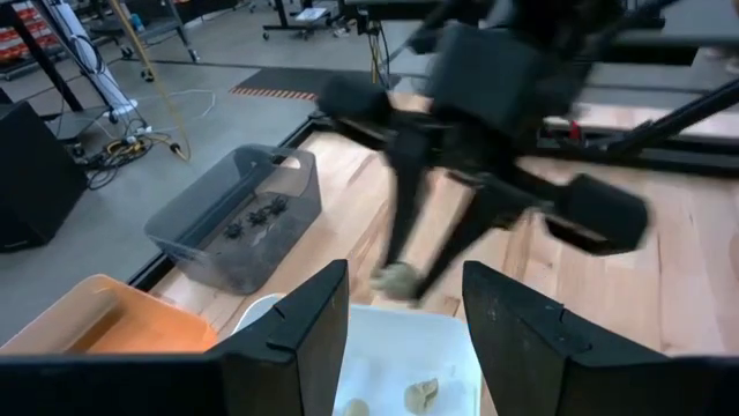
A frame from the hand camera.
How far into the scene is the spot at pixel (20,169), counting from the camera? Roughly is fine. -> around 1.9m
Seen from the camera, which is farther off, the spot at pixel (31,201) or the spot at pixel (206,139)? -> the spot at pixel (206,139)
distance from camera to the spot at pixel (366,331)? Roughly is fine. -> around 0.3m
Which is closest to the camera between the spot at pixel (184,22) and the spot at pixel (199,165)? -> the spot at pixel (199,165)
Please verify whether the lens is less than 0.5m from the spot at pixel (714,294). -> yes
